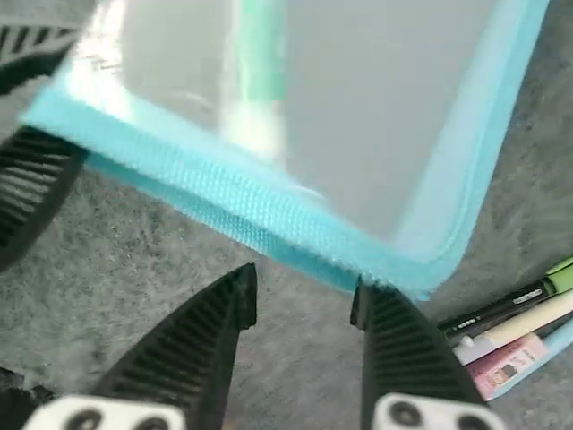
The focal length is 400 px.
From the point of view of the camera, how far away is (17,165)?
0.113 metres

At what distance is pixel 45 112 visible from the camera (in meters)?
0.114

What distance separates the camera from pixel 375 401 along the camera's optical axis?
0.260ft

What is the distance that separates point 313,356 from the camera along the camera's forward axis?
26.6 centimetres

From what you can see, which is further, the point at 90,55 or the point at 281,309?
the point at 281,309

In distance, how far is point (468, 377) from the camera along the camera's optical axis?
85mm

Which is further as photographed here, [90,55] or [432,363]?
[90,55]

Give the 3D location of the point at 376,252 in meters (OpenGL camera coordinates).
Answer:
(0.024, -0.011, -0.120)

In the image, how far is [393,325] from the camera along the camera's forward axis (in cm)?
10.3

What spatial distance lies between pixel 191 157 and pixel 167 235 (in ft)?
0.423

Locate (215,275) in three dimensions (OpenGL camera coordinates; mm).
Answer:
(-49, -37, -246)

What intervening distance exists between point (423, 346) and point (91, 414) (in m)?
0.070

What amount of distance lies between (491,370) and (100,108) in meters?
0.259

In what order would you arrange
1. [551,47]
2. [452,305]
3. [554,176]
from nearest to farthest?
[551,47] < [554,176] < [452,305]

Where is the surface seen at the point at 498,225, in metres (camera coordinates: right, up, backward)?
(0.120, -0.006, -0.239)

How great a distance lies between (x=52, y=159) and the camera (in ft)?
0.385

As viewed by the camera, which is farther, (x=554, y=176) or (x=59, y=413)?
(x=554, y=176)

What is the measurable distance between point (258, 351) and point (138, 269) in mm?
93

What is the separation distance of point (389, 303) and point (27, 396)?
0.884ft

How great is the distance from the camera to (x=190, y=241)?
0.238m

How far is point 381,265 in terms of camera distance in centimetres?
11.9

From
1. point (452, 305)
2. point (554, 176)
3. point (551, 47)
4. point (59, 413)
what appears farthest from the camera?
point (452, 305)

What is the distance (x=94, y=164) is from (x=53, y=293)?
0.520 feet
